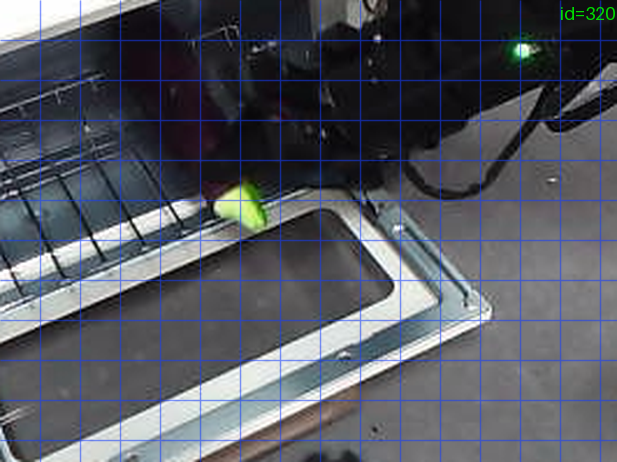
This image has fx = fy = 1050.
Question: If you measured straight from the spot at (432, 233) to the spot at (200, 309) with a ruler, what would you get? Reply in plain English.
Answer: That's roughly 15.4 centimetres.

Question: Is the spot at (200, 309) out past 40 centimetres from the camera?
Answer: Yes.

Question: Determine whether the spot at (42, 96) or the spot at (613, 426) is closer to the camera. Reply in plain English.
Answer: The spot at (613, 426) is closer to the camera.

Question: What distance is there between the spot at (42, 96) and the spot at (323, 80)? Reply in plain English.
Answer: About 25.1 centimetres apart.

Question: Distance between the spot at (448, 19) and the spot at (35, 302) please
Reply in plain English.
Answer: Best guess: 29.4 centimetres.

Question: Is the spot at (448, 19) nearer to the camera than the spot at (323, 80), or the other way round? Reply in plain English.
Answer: The spot at (448, 19) is closer.

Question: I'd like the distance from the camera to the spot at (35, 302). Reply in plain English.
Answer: Close to 61.1 centimetres.

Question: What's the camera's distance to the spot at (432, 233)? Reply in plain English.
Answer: Approximately 66.8 centimetres.

